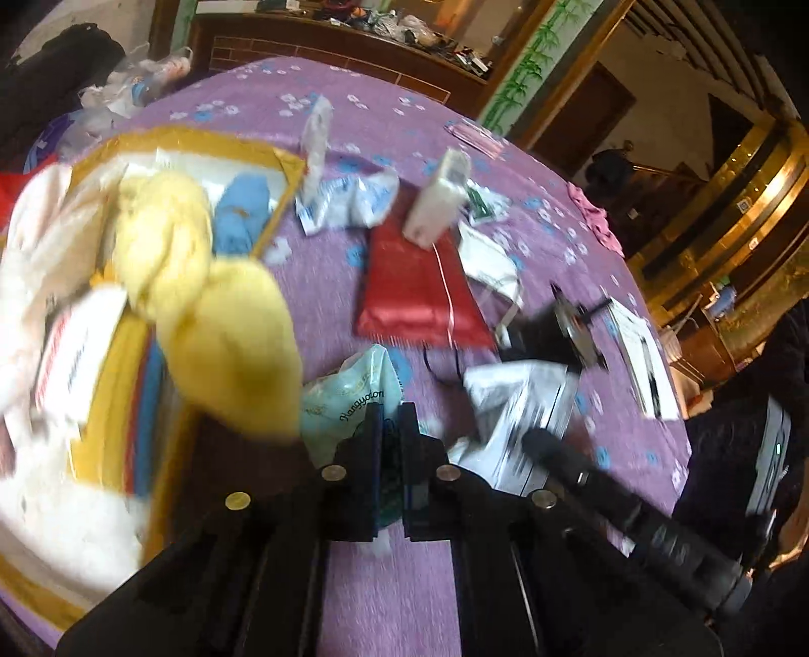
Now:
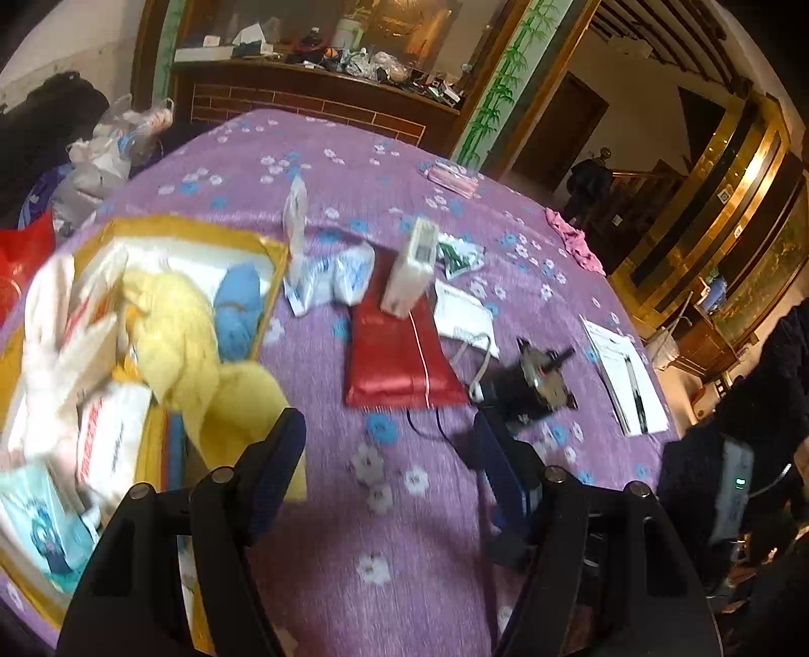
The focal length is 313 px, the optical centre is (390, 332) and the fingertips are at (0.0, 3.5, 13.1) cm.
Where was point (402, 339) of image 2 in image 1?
[424, 270]
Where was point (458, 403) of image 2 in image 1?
[483, 346]
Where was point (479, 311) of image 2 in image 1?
[503, 260]
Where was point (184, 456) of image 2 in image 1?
[161, 381]
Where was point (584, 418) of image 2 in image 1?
[603, 390]
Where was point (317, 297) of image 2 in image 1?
[332, 219]
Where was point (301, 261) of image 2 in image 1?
[318, 176]
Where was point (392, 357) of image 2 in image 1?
[413, 286]
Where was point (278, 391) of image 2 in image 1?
[279, 300]
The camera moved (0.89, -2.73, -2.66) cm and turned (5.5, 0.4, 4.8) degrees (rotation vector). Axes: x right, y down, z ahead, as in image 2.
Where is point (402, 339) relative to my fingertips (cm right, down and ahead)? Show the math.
Match in image 1: (424, 270)
Lens distortion: small
Without the rotation = (424, 270) rotated by (-5.5, -0.4, -4.8) degrees = (417, 298)
Shift in y = 298 - 339 = -41 px
Pixels from centre = 298 - 332 = -34 px
Depth = (focal length * move down - pixels from centre * move ahead) / shift = (313 * (-2.73) - (-34) * (-2.66)) / (-41) = (-854.49 - 90.44) / (-41) = -944.93 / (-41) = 23.0 cm
Right of the camera = (x - centre x) * depth / focal length = (402 - 390) * 23.0 / 313 = 0.9 cm
Down from the camera = (y - centre y) * depth / focal length = (339 - 332) * 23.0 / 313 = 0.5 cm
From the fingertips = (right, down, depth) - fingertips = (0.9, 0.5, 23.0) - (0.0, 3.5, 13.1) = (0.9, -3.0, 9.9) cm
Between the fingers? no
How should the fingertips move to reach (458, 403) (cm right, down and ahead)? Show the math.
Match in image 1: (483, 346)
Lens distortion: small
Without the rotation = (483, 346) rotated by (-5.5, -0.4, -4.8) degrees = (483, 368)
Shift in y = 368 - 403 = -35 px
Pixels from centre = 368 - 332 = 36 px
Depth = (focal length * move down - pixels from centre * move ahead) / shift = (313 * (-2.73) - 36 * (-2.66)) / (-35) = (-854.49 - (-95.76)) / (-35) = -758.73 / (-35) = 21.7 cm
Right of the camera: about 4.9 cm
Down from the camera: about 5.1 cm
From the fingertips = (right, down, depth) - fingertips = (4.9, 5.1, 21.7) - (0.0, 3.5, 13.1) = (4.9, 1.6, 8.6) cm
Between the fingers? no
